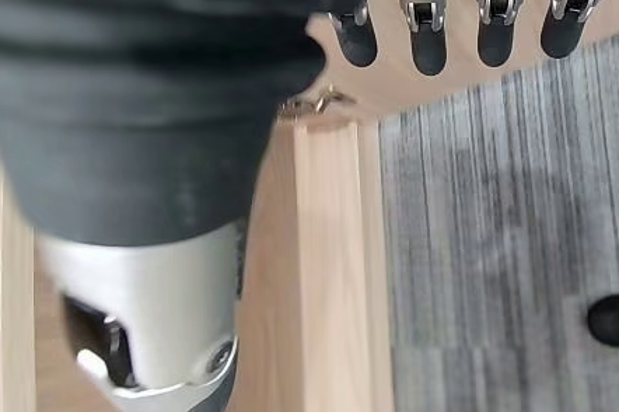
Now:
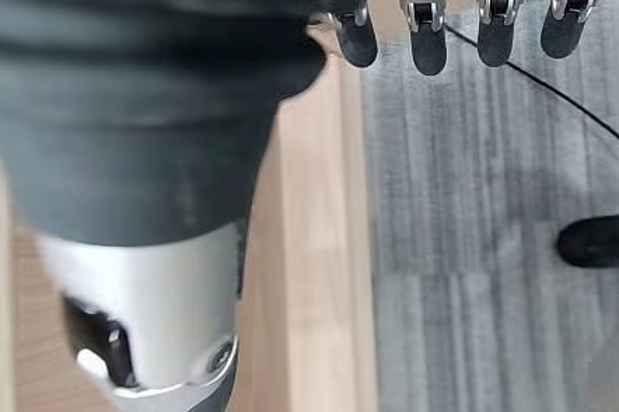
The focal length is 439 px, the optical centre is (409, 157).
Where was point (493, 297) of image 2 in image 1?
[520, 375]
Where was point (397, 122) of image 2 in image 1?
[416, 188]
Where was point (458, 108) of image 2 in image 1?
[480, 175]
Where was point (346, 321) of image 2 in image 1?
[366, 401]
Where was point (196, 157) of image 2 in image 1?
on the gripper
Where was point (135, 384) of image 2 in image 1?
on the gripper
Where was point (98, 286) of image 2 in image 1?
on the gripper
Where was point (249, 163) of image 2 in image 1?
on the gripper
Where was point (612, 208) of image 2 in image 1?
out of view
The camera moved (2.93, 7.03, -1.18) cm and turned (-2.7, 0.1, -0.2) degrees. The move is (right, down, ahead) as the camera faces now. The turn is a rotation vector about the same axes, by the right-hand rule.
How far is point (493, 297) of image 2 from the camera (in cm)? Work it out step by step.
Same point in image 1: (520, 375)
Lens distortion: small
With the camera's turn undone = (520, 375) rotated by (2.7, -0.1, 0.2) degrees = (516, 350)
Disparity in y = 350 - 297 = 53 px
Pixels from centre = 350 - 157 = 193 px
Depth = (focal length · move down - pixels from centre · move ahead) / disparity = (439 · 7.03 - 193 · (-1.18)) / 53 = (3086.17 - (-227.74)) / 53 = 3313.91 / 53 = 62.5 cm
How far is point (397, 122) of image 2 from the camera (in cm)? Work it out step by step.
Same point in image 1: (416, 188)
Lens distortion: small
With the camera's turn undone = (416, 188) rotated by (2.7, -0.1, 0.2) degrees = (415, 167)
Disparity in y = 167 - 122 = 45 px
Pixels from centre = 167 - 157 = 10 px
Depth = (focal length · move down - pixels from centre · move ahead) / disparity = (439 · 7.03 - 10 · (-1.18)) / 45 = (3086.17 - (-11.8)) / 45 = 3097.97 / 45 = 68.8 cm
